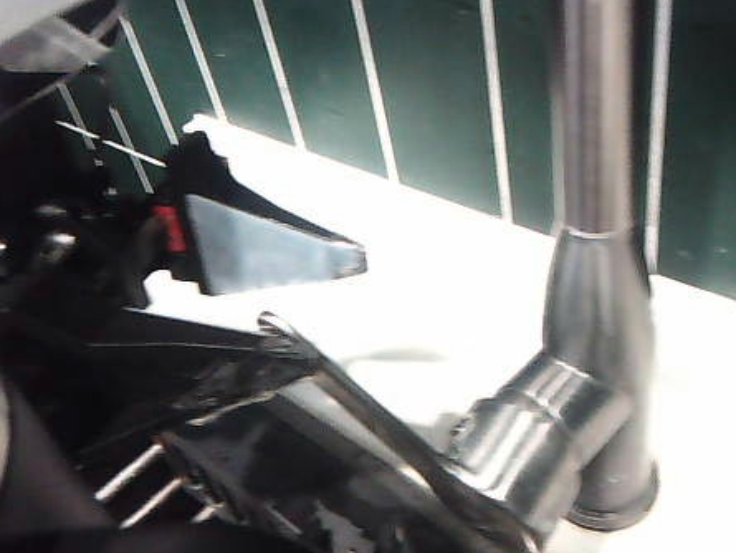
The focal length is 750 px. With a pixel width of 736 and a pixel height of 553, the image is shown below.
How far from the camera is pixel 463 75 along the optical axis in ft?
1.11

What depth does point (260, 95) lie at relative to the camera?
467 millimetres

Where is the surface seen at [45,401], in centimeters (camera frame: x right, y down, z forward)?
(-9.4, 3.6, 23.2)

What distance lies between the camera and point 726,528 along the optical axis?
0.29m

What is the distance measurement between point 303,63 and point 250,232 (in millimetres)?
176

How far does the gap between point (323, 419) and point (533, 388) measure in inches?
5.83

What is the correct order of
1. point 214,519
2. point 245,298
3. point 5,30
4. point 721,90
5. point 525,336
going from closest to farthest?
point 5,30 → point 721,90 → point 525,336 → point 214,519 → point 245,298

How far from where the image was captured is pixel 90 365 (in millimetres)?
231

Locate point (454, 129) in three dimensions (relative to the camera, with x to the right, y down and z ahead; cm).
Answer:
(4.2, -7.2, 36.5)

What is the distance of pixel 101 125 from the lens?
25.97 inches

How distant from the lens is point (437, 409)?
0.37 meters

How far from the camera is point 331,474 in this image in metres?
0.34

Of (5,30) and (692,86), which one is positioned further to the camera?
(692,86)

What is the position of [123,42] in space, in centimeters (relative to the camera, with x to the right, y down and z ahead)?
(-17.3, -16.6, 54.9)

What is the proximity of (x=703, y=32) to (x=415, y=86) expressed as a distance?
14.9cm

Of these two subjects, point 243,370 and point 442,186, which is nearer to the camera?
point 243,370

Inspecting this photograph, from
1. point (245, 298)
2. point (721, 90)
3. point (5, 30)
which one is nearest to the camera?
point (5, 30)

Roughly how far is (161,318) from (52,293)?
31 mm

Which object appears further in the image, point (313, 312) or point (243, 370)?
point (313, 312)

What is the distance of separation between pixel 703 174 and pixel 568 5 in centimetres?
13.5

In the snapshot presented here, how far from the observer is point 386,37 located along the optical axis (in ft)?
1.18

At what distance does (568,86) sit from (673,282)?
0.540 feet

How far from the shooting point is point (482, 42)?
31.9 centimetres
